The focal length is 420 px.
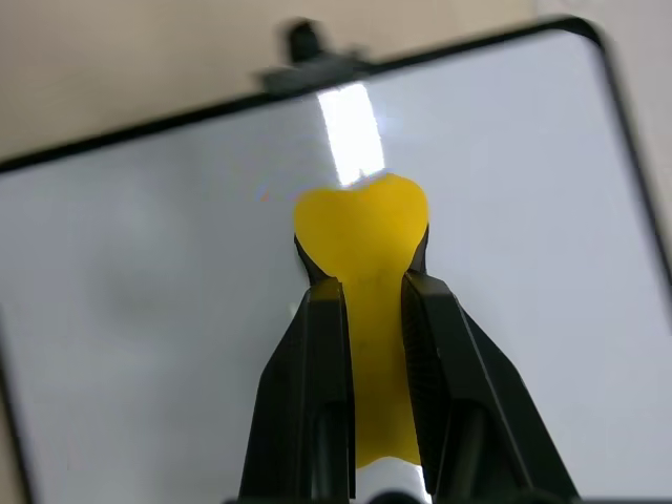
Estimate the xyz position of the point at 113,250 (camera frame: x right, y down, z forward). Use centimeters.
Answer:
(-5.9, 0.0, 11.3)

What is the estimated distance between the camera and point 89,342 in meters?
0.113

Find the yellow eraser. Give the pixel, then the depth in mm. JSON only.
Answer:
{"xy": [362, 226], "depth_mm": 100}

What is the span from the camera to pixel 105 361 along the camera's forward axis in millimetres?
113

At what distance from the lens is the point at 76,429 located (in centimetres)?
11.3

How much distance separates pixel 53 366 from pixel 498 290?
0.125m

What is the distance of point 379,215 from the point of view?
101mm

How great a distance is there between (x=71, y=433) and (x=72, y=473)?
0.011 m

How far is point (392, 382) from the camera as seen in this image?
0.095m

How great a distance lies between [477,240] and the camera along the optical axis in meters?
0.114

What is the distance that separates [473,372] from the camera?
0.065 m

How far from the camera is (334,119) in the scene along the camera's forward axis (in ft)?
0.378

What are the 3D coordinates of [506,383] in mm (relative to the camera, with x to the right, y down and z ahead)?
(28, 21, 65)

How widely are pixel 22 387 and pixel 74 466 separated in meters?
0.026

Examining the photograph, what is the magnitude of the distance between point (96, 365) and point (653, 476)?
157 millimetres
